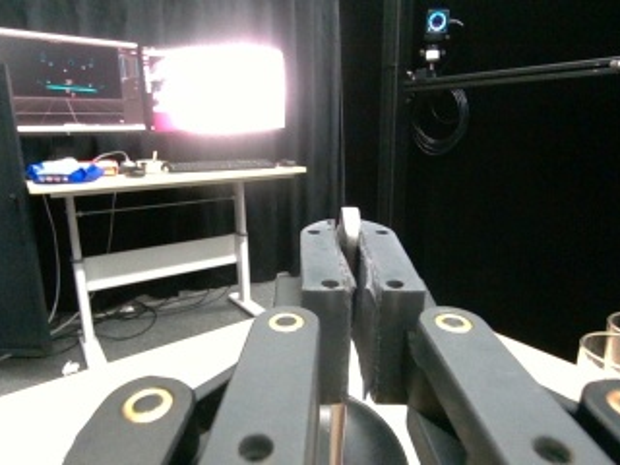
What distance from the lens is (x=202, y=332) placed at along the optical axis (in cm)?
186.5

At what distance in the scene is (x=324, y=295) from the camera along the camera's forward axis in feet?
0.262

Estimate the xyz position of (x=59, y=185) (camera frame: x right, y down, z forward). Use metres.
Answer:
(-0.757, -0.143, 1.246)

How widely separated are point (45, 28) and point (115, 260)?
948 millimetres

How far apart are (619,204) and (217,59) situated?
1529 millimetres

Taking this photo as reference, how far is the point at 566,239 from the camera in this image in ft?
3.988

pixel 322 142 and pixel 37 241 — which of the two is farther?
pixel 322 142

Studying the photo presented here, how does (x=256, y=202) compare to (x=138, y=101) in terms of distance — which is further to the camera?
(x=256, y=202)

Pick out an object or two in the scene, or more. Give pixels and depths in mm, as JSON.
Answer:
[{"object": "slim silver utensil", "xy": [349, 225], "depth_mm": 108}]

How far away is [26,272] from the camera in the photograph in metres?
1.386

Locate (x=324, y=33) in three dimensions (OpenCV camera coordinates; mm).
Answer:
(84, -1157, 2442)

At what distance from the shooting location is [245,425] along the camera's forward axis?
0.049 meters

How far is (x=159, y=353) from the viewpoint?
535mm

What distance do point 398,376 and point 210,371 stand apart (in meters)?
0.458

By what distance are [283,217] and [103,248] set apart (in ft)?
3.335

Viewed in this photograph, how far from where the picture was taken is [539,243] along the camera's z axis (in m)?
1.285

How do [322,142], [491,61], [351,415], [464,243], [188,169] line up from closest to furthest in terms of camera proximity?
[351,415]
[491,61]
[464,243]
[188,169]
[322,142]

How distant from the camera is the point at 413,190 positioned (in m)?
1.678
